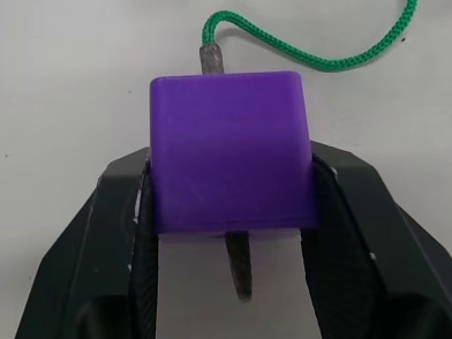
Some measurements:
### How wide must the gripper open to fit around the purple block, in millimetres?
~29 mm

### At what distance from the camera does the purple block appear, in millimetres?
~81 mm

